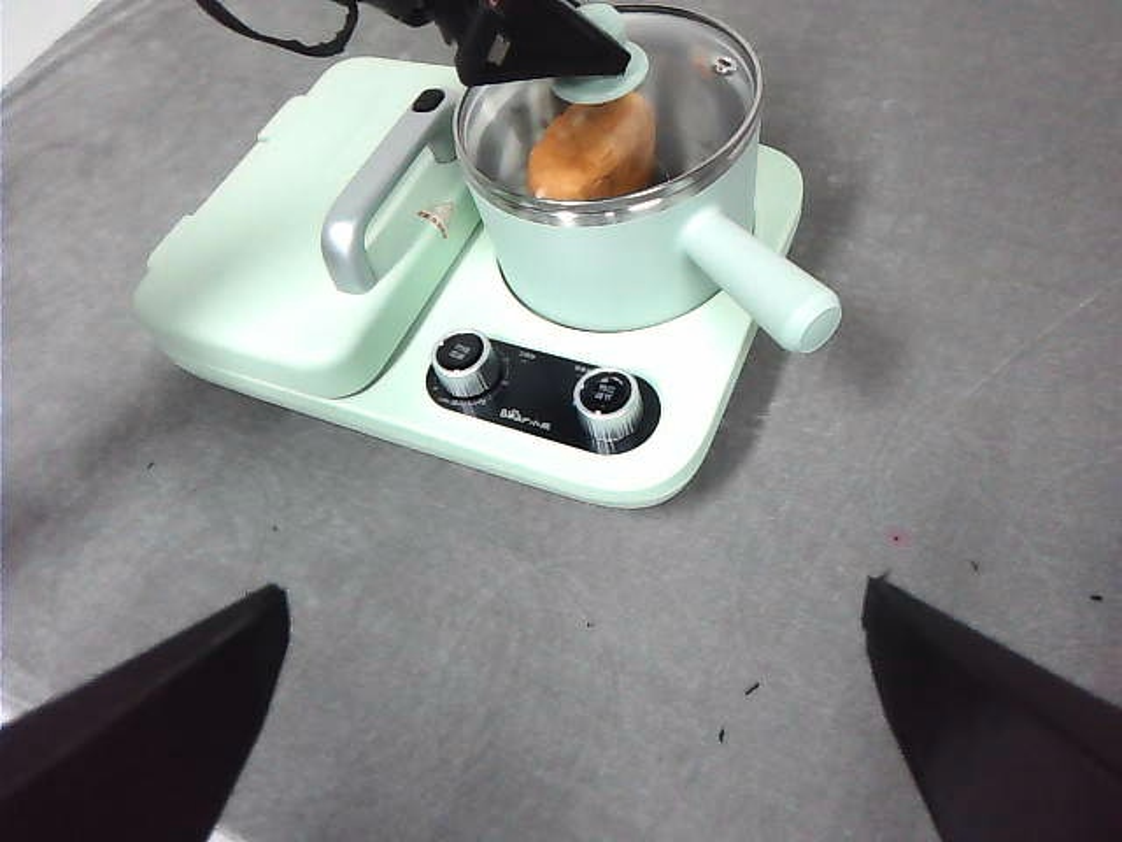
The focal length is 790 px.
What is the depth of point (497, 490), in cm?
45.6
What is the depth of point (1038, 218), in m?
0.498
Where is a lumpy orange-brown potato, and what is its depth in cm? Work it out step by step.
Pixel: (593, 153)
Edges: (535, 146), (654, 146)
Apparent size = 654 - 535 = 119 px
True size ≈ 6.5 cm
Depth = focal length · true size / apparent size = 790 · 6.5 / 119 = 43.2 cm
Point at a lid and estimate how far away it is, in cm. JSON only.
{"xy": [698, 86], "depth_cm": 41.3}
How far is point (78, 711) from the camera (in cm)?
8.4
